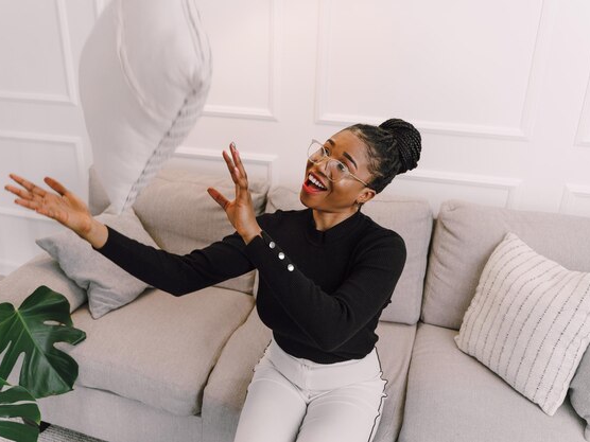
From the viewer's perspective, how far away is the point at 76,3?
7.58ft

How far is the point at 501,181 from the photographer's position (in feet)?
6.74

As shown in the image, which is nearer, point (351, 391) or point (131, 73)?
point (131, 73)

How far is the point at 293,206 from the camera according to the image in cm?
197

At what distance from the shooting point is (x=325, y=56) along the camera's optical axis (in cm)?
208

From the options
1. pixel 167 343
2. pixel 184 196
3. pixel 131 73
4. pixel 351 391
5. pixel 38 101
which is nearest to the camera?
pixel 131 73

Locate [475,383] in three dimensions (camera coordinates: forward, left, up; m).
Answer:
(1.58, -0.53, -0.48)

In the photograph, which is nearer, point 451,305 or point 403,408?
point 403,408

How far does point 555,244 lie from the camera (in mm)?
1774

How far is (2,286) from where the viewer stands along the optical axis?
179 centimetres

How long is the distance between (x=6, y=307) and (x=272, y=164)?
117cm

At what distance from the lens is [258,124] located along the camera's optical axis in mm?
2264

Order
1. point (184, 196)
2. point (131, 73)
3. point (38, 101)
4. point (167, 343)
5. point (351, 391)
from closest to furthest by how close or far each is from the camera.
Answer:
point (131, 73) → point (351, 391) → point (167, 343) → point (184, 196) → point (38, 101)

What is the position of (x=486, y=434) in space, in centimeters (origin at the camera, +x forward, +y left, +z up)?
(142, -51, -56)

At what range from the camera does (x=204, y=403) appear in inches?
61.7

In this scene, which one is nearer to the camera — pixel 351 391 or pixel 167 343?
pixel 351 391

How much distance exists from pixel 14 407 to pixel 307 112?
1.47 meters

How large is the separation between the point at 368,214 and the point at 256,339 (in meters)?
0.59

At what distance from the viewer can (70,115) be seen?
2501 mm

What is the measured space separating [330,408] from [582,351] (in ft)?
2.38

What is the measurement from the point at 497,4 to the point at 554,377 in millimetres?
1250

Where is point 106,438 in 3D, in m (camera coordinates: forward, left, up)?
(1.79, 0.64, -0.74)

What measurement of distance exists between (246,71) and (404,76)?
25.4 inches
